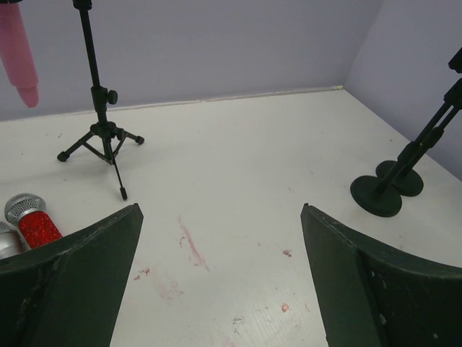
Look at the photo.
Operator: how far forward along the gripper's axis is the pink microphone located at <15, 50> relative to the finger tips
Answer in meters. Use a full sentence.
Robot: The fingertips would draw even with the pink microphone located at <15, 50> after a forward move of 0.244 m.
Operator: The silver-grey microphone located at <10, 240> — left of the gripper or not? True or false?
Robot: true
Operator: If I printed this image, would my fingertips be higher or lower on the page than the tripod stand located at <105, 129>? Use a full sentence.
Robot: The fingertips are lower in the image.
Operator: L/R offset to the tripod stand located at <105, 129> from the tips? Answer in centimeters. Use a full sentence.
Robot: For the fingers to line up with the tripod stand located at <105, 129>, the hand should shift 20.9 cm left.
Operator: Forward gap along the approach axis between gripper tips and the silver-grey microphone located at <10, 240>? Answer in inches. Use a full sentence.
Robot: The approach depth from the fingertips to the silver-grey microphone located at <10, 240> is about 3.7 in.
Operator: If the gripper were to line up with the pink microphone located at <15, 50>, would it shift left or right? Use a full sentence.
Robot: To center on the pink microphone located at <15, 50>, the arm must translate left.
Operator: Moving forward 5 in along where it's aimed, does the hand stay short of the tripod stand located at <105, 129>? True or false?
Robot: true
